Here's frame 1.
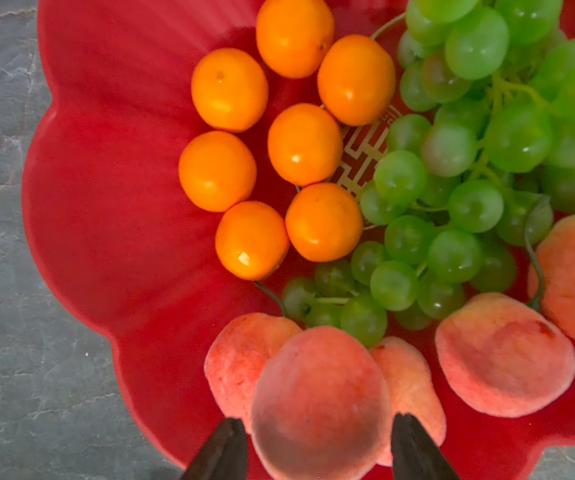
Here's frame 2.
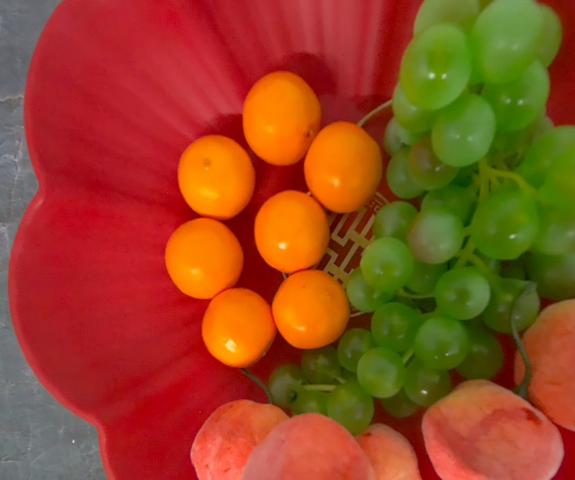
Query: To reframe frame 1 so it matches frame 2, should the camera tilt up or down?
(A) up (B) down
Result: A
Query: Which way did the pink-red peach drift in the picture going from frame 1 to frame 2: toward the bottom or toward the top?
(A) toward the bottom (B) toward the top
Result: A
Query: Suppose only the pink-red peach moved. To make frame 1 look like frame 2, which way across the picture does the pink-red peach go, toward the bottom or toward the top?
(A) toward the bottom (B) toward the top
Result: A
